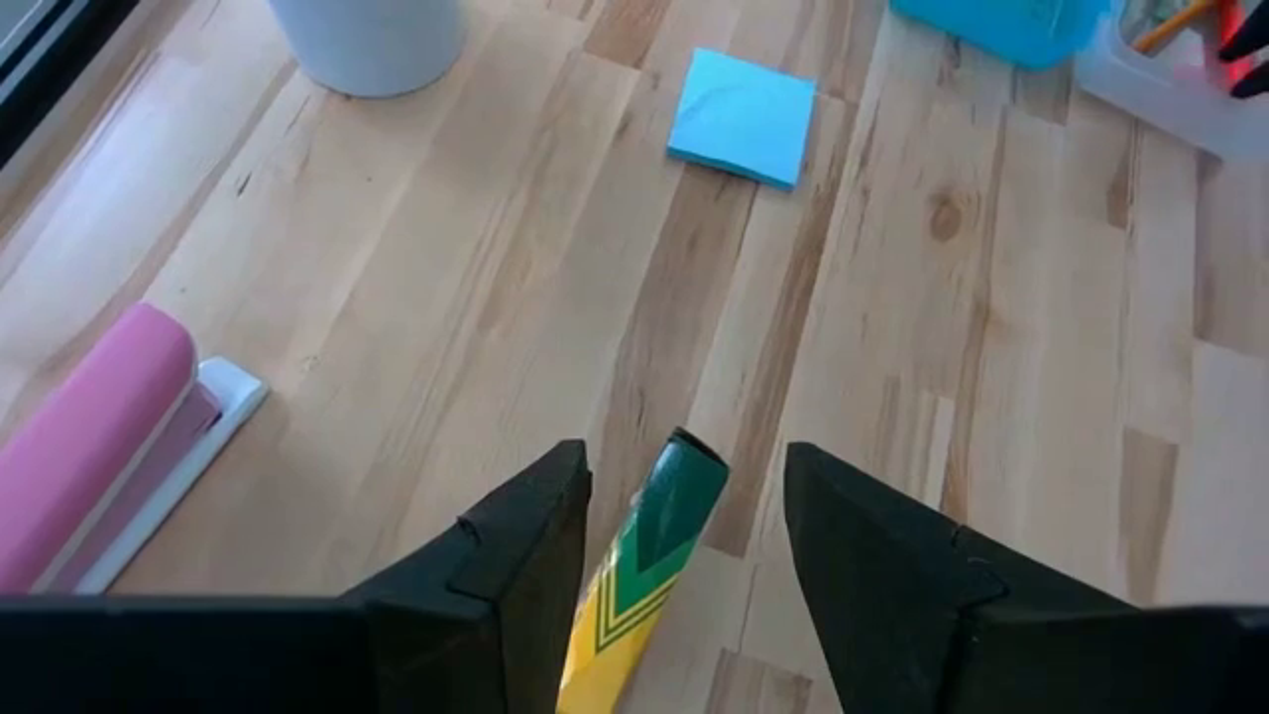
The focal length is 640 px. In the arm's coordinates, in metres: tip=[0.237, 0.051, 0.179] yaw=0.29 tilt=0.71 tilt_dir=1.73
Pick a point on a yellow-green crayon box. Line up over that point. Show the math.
Yellow-green crayon box: pixel (645, 576)
Where the gripper would land: (629, 542)
Error right in the picture ≈ 0.006 m
Error up in the picture ≈ -0.011 m
Picture right, in the arm's axes = (cos(yaw), sin(yaw)) = (cos(0.29), sin(0.29)) = (0.958, 0.286)
Picture up, in the arm's axes = (-sin(yaw), cos(yaw)) = (-0.286, 0.958)
Move = error right × picture right + error up × picture up = 0.006 × (0.958, 0.286) + (-0.011) × (-0.286, 0.958) = (0.009, -0.009) m
Goal = tip + move = (0.237, 0.051) + (0.009, -0.009) = (0.246, 0.042) m
Length of the move = √(0.009² + (-0.009)²) = 0.013 m
Lined up to begin with (within 0.02 m)? 0.013 < 0.02, so yes
